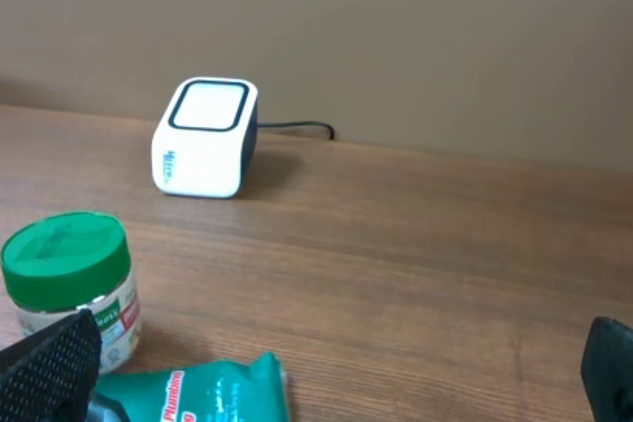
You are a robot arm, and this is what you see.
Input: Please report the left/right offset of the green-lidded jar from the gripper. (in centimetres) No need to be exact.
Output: Something like 15 centimeters left.
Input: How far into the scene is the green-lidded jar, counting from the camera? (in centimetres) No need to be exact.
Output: Around 27 centimeters.
